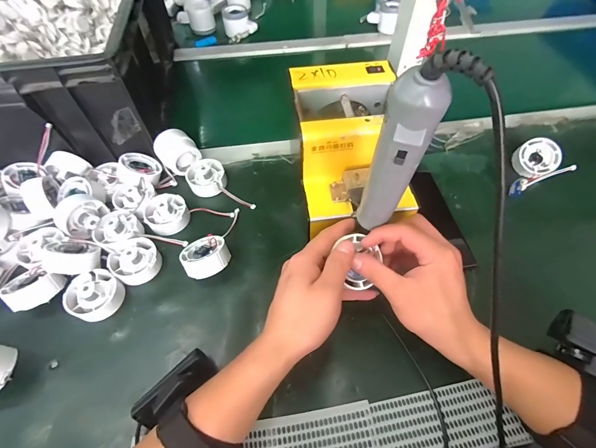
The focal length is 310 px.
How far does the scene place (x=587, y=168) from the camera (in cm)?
47.7

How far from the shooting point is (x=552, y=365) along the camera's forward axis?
26.1 centimetres

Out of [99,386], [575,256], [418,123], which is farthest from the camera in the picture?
[575,256]

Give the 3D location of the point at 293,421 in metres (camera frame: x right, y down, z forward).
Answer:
(-0.003, 0.184, 0.287)

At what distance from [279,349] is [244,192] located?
0.845ft

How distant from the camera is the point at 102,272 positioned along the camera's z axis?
14.85 inches

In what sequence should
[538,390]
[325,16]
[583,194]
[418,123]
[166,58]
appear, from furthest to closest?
[325,16]
[166,58]
[583,194]
[538,390]
[418,123]

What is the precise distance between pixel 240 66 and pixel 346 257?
32.69 inches

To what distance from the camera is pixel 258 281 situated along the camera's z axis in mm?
370

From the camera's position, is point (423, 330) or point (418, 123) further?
point (423, 330)

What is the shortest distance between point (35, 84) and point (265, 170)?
0.289 meters

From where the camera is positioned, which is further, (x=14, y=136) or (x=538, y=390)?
(x=14, y=136)

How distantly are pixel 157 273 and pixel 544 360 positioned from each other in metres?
0.410

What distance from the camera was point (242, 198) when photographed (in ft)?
1.461

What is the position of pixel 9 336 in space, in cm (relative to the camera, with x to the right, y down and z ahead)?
(-32.4, 12.7, 35.5)

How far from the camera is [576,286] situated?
388mm

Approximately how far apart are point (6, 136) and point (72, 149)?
13.8cm

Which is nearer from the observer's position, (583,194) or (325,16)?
(583,194)

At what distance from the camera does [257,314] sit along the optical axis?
1.103ft

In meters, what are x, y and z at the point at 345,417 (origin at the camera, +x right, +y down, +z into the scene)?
(0.045, 0.184, 0.292)

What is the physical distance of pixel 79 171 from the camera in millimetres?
443

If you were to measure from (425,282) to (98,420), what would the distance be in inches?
13.08

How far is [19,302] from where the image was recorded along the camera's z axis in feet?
1.125
